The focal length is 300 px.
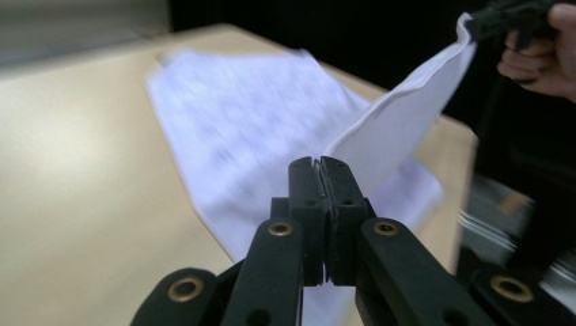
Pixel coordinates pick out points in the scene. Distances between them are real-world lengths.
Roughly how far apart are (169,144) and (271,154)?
0.423ft

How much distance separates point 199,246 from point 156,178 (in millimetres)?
100

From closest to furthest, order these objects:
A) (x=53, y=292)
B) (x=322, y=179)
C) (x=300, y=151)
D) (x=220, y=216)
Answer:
(x=322, y=179) → (x=53, y=292) → (x=220, y=216) → (x=300, y=151)

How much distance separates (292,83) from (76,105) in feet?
1.134

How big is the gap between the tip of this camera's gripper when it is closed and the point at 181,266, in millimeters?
196

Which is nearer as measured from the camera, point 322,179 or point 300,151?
point 322,179

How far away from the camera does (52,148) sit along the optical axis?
12.82 inches

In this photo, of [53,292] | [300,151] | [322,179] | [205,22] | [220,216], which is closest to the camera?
[322,179]

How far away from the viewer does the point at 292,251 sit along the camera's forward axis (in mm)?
65

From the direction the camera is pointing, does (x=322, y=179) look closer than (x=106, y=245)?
Yes

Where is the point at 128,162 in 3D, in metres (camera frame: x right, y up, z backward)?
(-0.181, 0.001, -0.333)

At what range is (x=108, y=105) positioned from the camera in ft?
1.320

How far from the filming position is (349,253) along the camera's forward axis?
3.13 inches

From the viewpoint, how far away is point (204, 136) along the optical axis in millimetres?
391

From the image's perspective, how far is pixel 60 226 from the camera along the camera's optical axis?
261 mm

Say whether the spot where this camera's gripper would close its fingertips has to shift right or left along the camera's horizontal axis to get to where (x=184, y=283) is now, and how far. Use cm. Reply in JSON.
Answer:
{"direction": "left", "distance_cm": 3.0}

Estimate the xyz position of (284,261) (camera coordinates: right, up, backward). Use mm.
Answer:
(-1, -21, -62)

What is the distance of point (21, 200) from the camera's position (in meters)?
0.272

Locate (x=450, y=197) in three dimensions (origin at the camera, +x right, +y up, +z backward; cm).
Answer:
(22.4, -4.7, -40.5)

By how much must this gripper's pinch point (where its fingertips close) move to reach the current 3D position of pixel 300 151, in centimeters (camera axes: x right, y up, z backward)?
(0.8, 2.4, -29.6)

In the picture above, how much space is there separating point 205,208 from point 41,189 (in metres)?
0.158

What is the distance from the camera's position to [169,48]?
0.572 metres

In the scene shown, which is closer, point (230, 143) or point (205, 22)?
point (230, 143)

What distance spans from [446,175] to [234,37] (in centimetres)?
54.0

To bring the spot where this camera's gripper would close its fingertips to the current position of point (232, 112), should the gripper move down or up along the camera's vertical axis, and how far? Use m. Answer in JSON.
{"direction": "up", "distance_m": 0.085}

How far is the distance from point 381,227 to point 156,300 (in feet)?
0.170

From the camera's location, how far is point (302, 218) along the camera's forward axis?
0.081m
